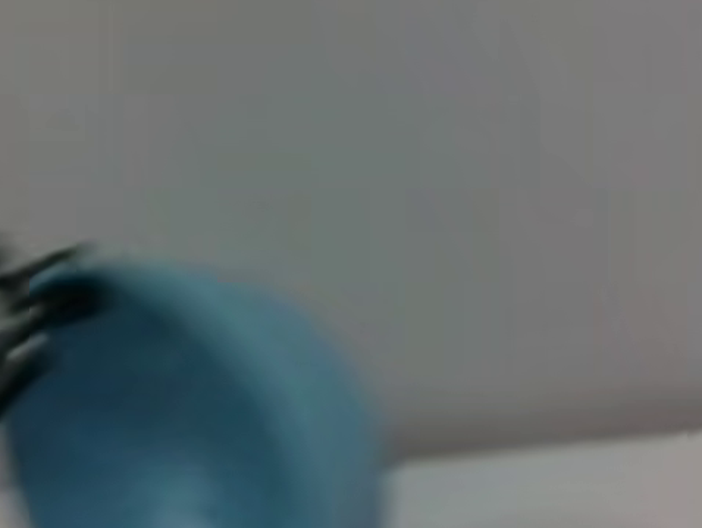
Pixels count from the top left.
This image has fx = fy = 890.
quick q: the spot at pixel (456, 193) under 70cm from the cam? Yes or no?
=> Yes.
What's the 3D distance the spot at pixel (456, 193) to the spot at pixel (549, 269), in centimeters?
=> Straight line: 5.9cm.
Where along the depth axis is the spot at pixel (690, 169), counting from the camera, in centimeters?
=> Depth: 39.3cm.
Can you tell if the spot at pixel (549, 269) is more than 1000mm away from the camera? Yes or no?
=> No.
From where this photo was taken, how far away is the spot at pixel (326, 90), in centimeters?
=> Approximately 42.9cm.
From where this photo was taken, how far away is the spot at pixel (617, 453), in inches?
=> That's 18.4in.
